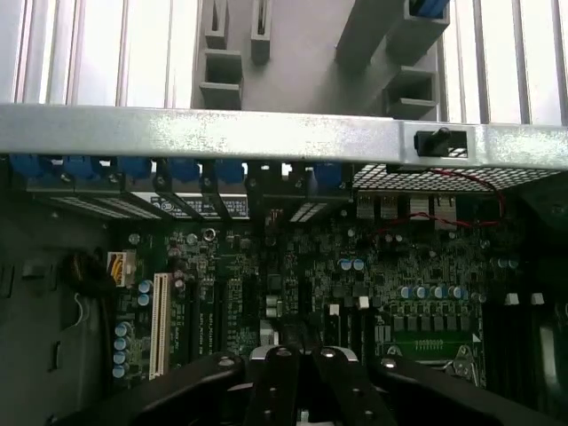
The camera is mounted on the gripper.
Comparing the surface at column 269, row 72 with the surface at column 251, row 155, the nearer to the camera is the surface at column 251, row 155.
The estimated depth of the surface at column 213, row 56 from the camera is 10.1 in.
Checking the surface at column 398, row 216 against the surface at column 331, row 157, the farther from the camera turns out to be the surface at column 398, row 216.
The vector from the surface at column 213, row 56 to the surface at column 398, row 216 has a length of 7.1 in.
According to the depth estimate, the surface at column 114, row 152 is 4.5 in from the camera.
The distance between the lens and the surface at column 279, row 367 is 4.0 in.
